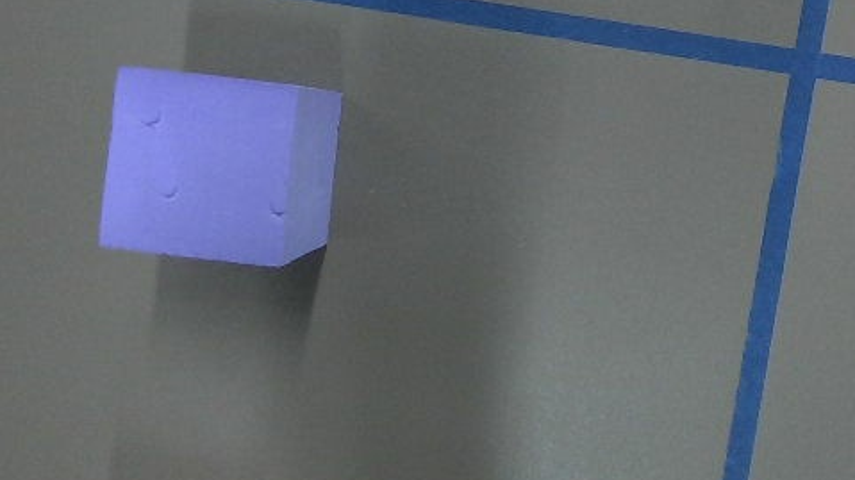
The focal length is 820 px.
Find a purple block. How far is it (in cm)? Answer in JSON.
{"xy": [220, 168], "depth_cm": 27.2}
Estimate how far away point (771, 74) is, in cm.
32.8
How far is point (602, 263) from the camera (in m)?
0.331
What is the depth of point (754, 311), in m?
0.329
